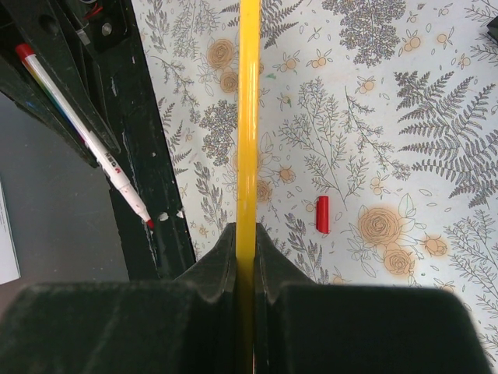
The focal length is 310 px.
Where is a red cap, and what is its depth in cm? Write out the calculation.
Pixel: (322, 206)
Edges: (322, 196), (323, 232)
Size in the image = √((323 - 322)² + (232 - 196)²) = 36 px
True size ≈ 4.0 cm
Distance from the camera = focal length × true size / size in the image = 310 × 4.0 / 36 = 34.4 cm
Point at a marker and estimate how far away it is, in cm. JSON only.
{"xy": [107, 163], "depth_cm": 19.9}
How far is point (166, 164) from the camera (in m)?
0.432
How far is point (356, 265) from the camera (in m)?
0.337
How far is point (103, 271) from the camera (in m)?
0.478
